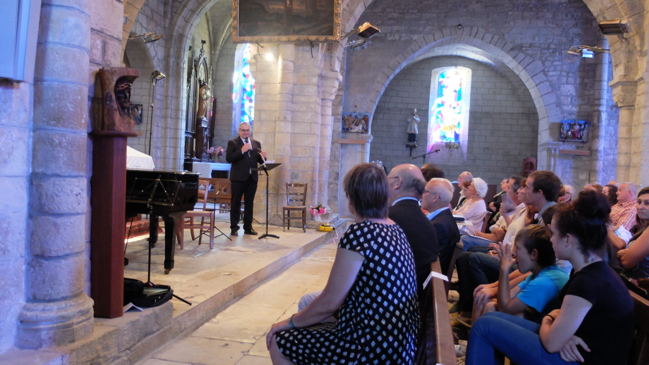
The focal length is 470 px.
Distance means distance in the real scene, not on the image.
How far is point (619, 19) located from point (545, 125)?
6122 mm

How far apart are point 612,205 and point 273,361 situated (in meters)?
3.96

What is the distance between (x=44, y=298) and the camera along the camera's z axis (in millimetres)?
2047

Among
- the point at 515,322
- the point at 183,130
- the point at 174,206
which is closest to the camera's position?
the point at 515,322

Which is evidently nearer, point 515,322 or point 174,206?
point 515,322

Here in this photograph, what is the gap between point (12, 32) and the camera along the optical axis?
1.79 meters

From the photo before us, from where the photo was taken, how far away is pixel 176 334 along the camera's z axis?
298 centimetres

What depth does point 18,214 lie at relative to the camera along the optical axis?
1.98m

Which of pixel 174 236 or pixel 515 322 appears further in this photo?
pixel 174 236

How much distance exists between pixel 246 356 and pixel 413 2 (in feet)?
40.2

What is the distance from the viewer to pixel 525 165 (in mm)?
14516

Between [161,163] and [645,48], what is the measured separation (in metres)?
9.38

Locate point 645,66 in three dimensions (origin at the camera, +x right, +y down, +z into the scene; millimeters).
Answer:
(4661, -1688, 6812)

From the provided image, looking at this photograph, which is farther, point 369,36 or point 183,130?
point 183,130

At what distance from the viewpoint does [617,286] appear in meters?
1.66

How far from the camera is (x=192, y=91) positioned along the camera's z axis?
39.5ft

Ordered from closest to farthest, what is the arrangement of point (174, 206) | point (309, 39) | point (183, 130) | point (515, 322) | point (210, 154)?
point (515, 322)
point (174, 206)
point (309, 39)
point (183, 130)
point (210, 154)

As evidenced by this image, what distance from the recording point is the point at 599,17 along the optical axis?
7.53 meters

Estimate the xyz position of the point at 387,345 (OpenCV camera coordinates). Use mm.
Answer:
(213, 550, 1583)

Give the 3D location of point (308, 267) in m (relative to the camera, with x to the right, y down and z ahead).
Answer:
(-0.19, 0.99, 5.43)

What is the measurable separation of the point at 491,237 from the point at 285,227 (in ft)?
13.2

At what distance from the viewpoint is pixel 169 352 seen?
271cm

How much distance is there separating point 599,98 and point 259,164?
33.3ft
